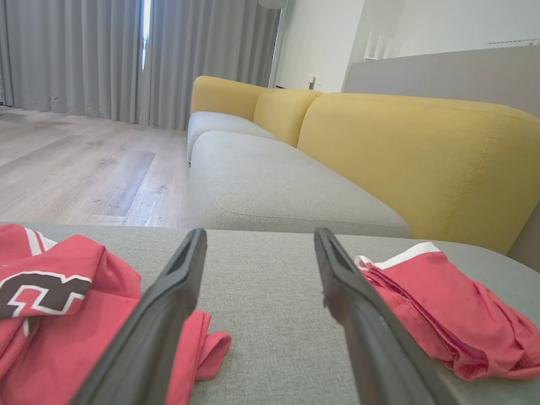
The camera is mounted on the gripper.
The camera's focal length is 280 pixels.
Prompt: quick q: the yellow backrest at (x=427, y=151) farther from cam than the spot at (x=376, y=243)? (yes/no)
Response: yes

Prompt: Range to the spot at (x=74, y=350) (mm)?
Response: 158 millimeters

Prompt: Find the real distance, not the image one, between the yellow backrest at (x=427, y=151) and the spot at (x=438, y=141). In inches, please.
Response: 1.5 inches

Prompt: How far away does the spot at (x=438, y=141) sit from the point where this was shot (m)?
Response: 0.766 meters

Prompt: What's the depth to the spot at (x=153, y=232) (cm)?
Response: 37.4 centimeters

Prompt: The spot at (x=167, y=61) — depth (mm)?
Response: 3111 millimeters

